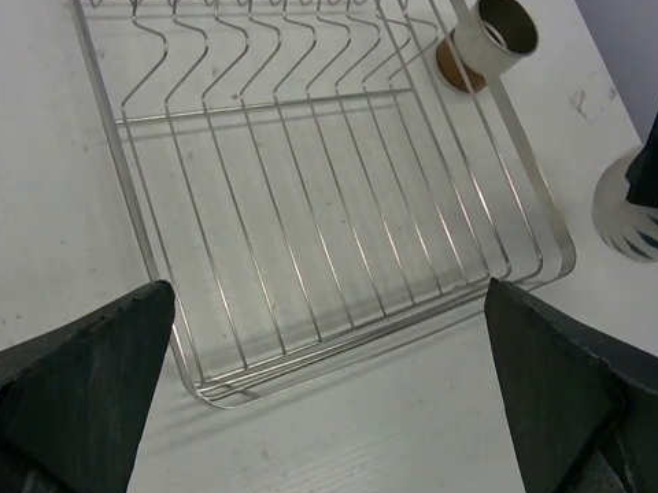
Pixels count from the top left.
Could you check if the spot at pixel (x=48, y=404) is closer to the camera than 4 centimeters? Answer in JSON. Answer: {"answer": false}
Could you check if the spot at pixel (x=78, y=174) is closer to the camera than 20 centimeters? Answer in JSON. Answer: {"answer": false}
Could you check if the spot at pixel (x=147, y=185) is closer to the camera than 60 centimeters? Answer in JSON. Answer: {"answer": true}
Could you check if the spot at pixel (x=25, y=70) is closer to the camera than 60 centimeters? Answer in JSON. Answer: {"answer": true}
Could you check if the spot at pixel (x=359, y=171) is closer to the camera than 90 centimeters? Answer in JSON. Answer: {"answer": true}
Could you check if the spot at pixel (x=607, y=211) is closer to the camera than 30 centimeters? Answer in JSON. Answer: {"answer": false}
